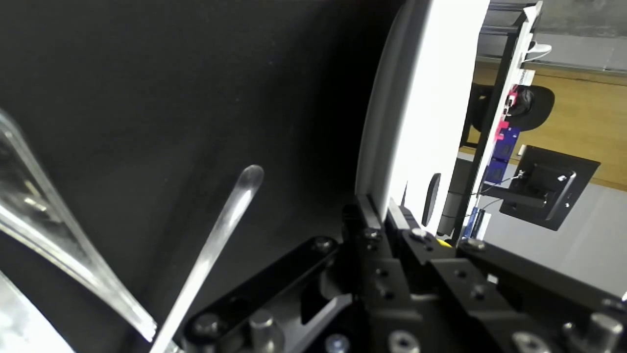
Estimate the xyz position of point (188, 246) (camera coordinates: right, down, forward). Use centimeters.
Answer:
(-4.9, 2.9, 13.8)

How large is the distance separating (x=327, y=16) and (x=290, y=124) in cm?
5.9

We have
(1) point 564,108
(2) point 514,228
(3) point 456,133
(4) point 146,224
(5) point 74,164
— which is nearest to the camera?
(5) point 74,164

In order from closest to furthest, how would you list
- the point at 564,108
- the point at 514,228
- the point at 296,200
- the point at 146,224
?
the point at 146,224 → the point at 296,200 → the point at 564,108 → the point at 514,228

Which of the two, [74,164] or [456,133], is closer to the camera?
[74,164]

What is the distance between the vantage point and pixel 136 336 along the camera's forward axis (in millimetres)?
127

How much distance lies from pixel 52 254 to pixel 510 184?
2648mm

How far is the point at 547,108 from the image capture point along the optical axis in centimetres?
275.7

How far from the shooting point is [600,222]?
327.1 cm

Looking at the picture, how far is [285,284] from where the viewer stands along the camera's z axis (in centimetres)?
9.9

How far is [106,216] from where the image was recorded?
106 mm

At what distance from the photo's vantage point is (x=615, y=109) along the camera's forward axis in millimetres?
2978

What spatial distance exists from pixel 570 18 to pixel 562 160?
1.245 meters

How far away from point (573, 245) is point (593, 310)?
4277mm

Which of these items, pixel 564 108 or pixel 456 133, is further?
pixel 564 108

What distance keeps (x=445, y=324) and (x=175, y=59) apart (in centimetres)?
11.2

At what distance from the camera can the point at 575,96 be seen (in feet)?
10.117

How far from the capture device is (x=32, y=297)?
3.67 inches

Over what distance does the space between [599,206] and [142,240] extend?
167.64 inches

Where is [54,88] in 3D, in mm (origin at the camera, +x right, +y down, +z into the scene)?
(-65, -23, 86)

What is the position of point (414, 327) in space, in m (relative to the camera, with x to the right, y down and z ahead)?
(0.024, 0.034, 0.076)

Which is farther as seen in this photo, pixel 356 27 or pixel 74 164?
pixel 356 27

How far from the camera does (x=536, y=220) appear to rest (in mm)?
2312
